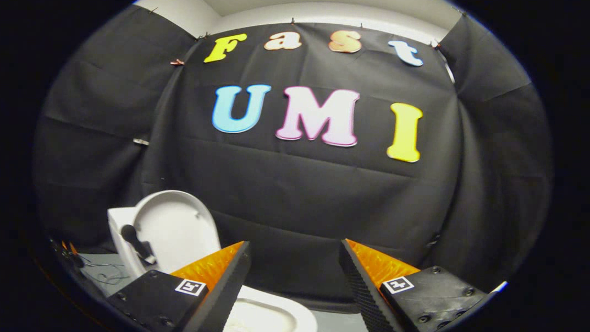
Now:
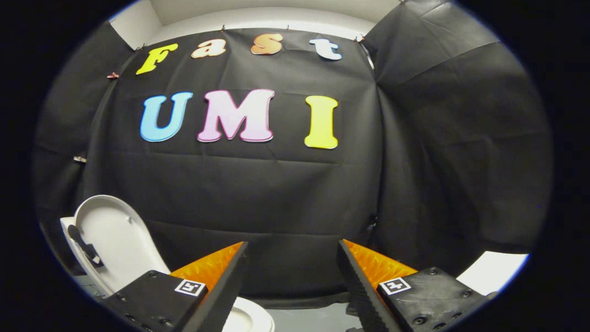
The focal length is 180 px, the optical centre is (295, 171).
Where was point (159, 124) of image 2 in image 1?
[233, 115]
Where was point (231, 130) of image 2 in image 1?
[313, 130]
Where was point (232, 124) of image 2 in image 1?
[315, 124]
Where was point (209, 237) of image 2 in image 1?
[272, 234]
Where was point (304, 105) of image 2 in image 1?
[389, 113]
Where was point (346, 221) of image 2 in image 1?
[413, 236]
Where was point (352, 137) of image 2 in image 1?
[432, 152]
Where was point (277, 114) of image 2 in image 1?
[362, 118]
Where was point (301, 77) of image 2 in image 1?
[384, 81]
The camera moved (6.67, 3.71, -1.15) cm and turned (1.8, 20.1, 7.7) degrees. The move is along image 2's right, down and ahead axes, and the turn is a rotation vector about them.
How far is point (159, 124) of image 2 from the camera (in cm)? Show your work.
In image 1: (233, 115)
Lens distortion: too large to triangulate
Depth ≈ 64.4 cm
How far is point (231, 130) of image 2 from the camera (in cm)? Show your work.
In image 1: (313, 130)
Lens distortion: too large to triangulate
Depth ≈ 68.5 cm
